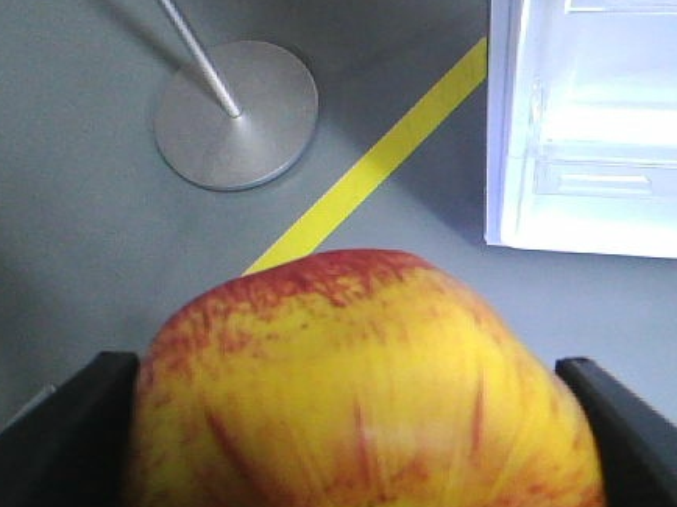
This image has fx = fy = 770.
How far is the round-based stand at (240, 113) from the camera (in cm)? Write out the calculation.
Actual span ≈ 27.1 cm
Edge pixels: (169, 162), (306, 70)
Span in pixels = sqrt((306 - 169)^2 + (162 - 70)^2) = 165 px
Depth = focal length * actual span / span in pixels = 770 * 27.1 / 165 = 126.5 cm
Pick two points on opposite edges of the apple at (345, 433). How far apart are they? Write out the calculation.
Actual span ≈ 5.9 cm
Edge pixels: (131, 433), (590, 433)
Span in pixels = 590 - 131 = 459 px
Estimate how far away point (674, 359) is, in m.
1.032
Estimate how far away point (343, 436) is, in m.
0.087
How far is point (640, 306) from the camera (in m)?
1.068
